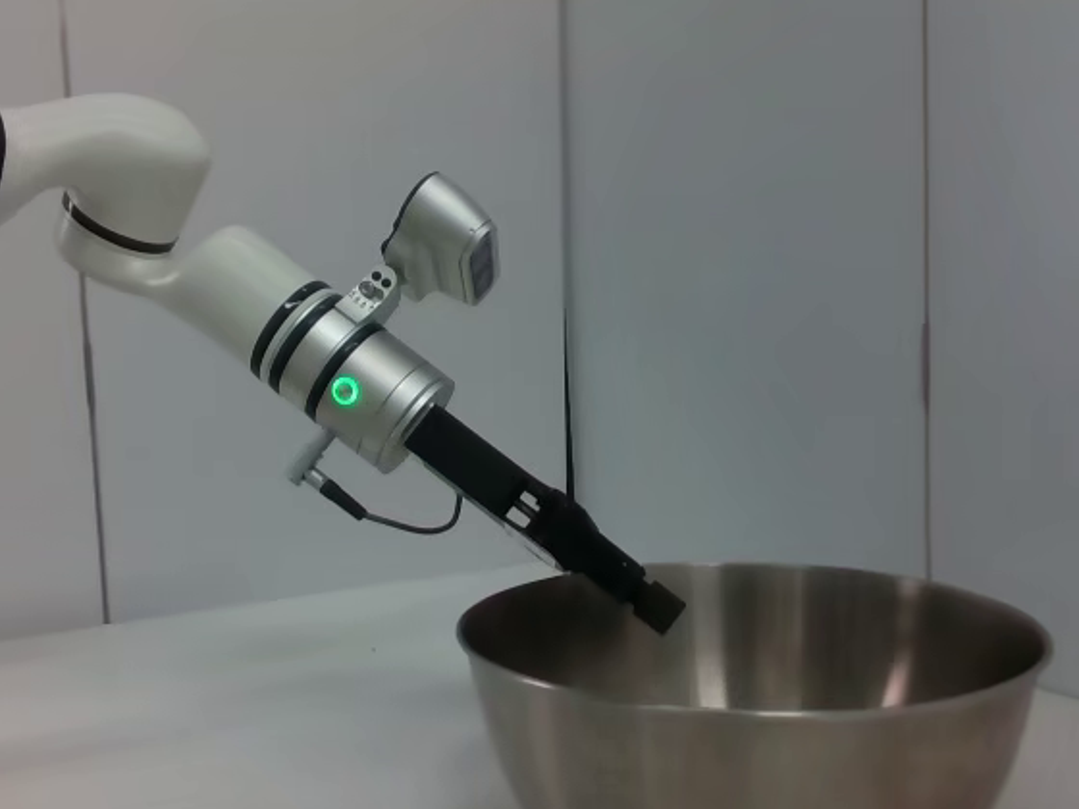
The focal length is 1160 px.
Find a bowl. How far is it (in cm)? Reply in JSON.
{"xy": [752, 746], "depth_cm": 36.7}
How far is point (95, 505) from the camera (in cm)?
87.5
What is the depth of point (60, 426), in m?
0.858
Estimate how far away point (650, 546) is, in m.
0.974
